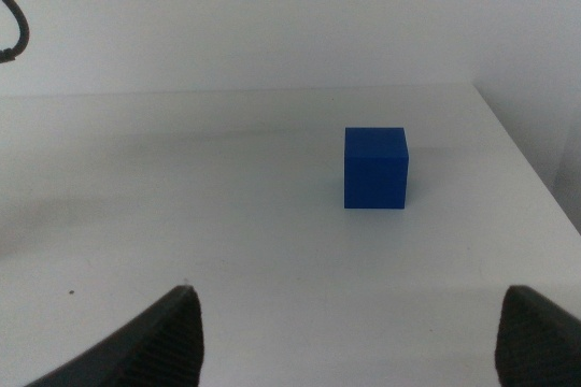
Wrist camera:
> Tell me whether the blue cube at [376, 151] sits left of the fingers. Answer yes or no.
No
> Where along the depth axis is the blue cube at [376, 151], counting from the camera?
14.7 inches
